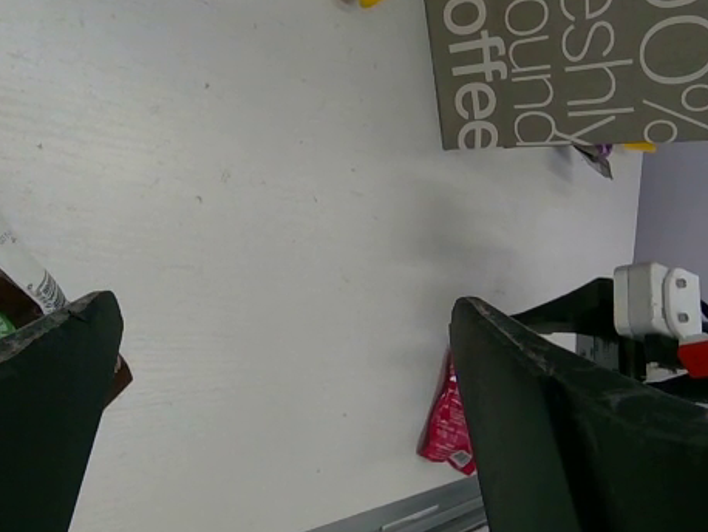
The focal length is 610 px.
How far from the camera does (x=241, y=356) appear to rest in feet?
1.06

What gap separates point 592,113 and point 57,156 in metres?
0.31

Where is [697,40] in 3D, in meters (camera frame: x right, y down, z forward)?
(0.182, -0.120, 0.330)

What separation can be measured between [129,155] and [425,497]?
0.34 meters

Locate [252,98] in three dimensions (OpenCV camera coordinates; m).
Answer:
(-0.053, -0.088, 0.311)

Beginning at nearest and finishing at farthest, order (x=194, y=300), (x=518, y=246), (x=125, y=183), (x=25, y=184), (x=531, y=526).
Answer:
(x=531, y=526)
(x=25, y=184)
(x=125, y=183)
(x=194, y=300)
(x=518, y=246)

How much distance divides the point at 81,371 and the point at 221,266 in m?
0.18

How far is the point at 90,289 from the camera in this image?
0.25m

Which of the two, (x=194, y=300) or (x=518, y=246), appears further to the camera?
(x=518, y=246)

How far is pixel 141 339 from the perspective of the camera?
0.28m

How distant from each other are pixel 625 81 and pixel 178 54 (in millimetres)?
255

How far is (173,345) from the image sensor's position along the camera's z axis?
288 millimetres

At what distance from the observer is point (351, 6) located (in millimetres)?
361

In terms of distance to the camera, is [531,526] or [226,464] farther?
[226,464]

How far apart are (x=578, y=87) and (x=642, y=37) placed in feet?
0.14

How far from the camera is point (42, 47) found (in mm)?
228

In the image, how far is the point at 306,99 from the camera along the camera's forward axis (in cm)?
34.0

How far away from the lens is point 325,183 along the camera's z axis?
0.36 metres

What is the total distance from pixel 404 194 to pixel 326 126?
0.284 feet

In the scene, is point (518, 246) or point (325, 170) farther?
point (518, 246)

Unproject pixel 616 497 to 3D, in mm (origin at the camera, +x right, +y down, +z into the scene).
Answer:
(31, 27, 76)

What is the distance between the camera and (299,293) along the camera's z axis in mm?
350

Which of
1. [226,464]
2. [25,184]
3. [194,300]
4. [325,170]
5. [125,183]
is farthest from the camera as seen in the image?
[325,170]
